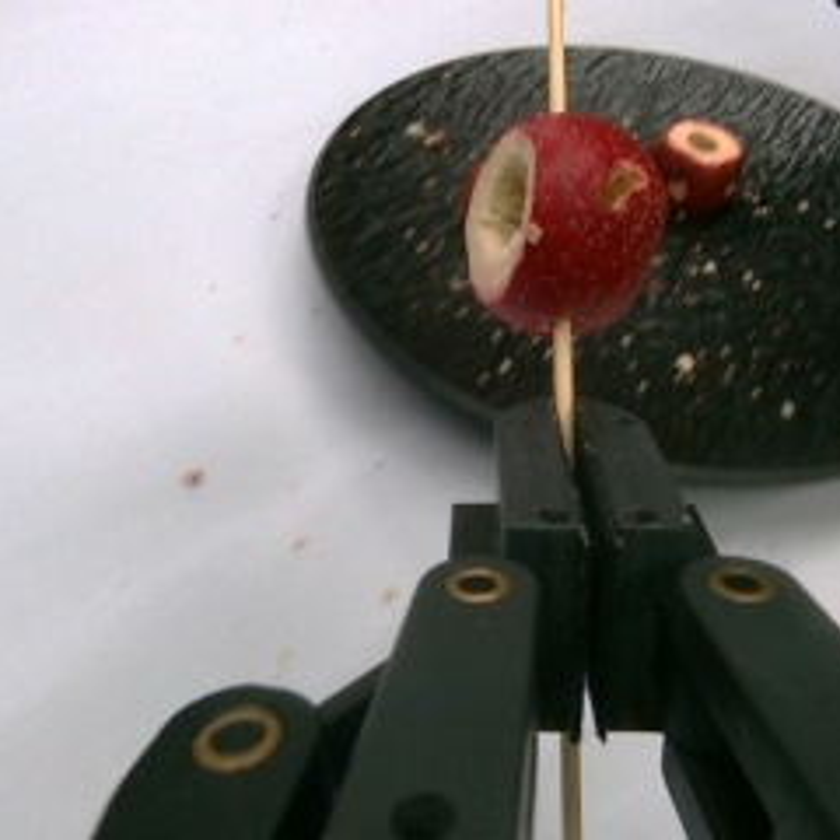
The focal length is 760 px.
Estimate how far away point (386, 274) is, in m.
0.208
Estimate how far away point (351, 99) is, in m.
0.300
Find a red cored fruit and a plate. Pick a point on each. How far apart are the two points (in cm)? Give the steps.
Red cored fruit: at (565, 211), depth: about 8.4 cm
Plate: at (803, 355), depth: about 21.2 cm
Offset across the image: about 8.0 cm
Depth offset = 21.2 - 8.4 = 12.8 cm
Total distance = sqrt(offset across the image^2 + depth offset^2) = sqrt(8.0^2 + 12.8^2) = 15.1 cm
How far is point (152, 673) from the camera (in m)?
0.151
